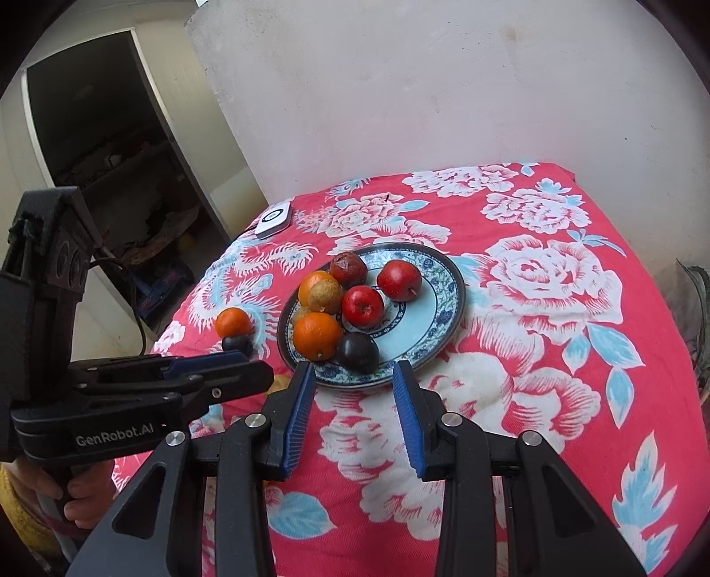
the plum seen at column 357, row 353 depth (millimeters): 161
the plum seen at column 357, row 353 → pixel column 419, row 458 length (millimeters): 93
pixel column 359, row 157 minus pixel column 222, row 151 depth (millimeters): -884
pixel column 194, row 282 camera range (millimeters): 1710
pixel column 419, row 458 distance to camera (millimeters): 70
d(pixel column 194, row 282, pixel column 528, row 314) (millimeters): 2008
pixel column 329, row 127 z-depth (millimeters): 396
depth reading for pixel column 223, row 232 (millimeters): 1456
